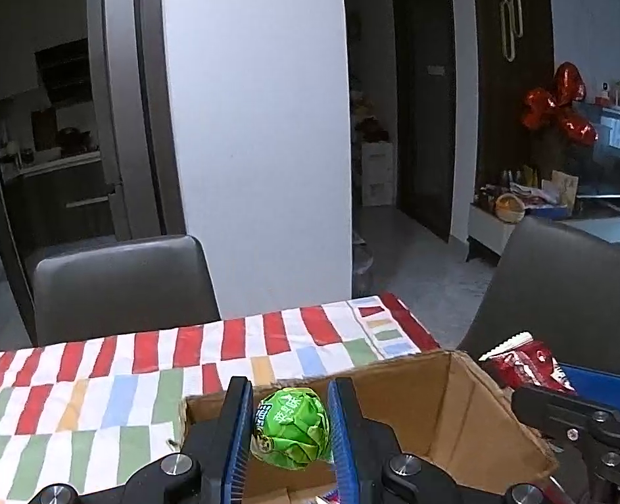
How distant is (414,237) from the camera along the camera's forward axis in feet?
9.816

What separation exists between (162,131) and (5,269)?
0.882m

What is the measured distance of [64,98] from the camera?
2.921 meters

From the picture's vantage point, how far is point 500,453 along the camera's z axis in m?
0.262

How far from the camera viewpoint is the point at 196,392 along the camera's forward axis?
1.628 feet

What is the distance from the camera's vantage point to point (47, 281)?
2.217 ft

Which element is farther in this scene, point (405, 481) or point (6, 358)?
point (6, 358)

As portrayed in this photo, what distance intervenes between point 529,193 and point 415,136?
1.299 m

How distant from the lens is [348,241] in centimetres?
153.2

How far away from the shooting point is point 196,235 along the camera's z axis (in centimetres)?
137.6

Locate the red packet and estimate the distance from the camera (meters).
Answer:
(525, 363), 0.158 meters

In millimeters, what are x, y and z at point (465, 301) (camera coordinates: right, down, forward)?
(864, 263, 2122)

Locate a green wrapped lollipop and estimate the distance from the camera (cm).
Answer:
(292, 427), 10.3 cm

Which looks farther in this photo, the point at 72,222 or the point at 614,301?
the point at 72,222

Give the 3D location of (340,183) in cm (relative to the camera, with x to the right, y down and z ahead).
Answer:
(10.9, -24.5, 144.0)

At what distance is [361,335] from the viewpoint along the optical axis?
1.997 feet

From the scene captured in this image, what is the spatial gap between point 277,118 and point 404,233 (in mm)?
2010

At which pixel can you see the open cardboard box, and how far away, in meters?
(492,432), 0.274 meters

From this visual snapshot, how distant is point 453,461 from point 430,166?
2993 mm

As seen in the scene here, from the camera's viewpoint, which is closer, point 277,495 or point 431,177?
point 277,495
